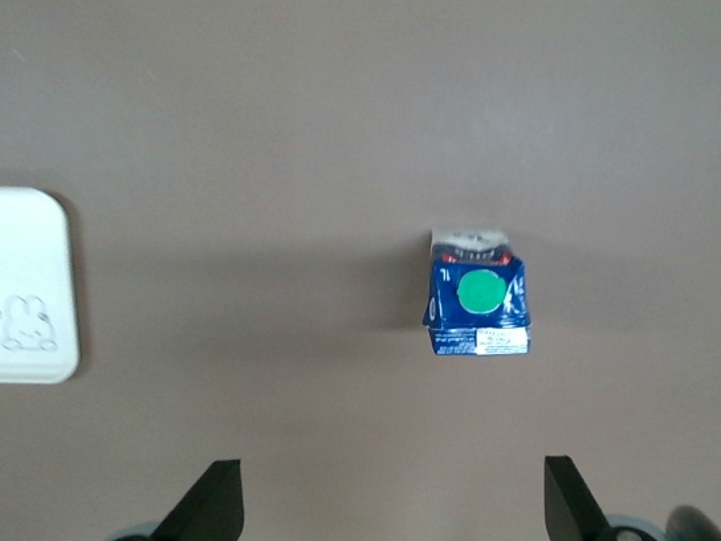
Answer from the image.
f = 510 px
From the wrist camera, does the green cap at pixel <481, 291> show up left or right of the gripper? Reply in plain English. The lateral correction needed for the green cap at pixel <481, 291> is to the right.
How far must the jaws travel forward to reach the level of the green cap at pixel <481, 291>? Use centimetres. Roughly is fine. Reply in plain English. Ignoring sideways offset, the green cap at pixel <481, 291> is ahead of the fingertips along the gripper's pointing direction by 22 centimetres.
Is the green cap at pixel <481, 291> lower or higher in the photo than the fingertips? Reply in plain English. In the photo, the green cap at pixel <481, 291> appears higher than the fingertips.
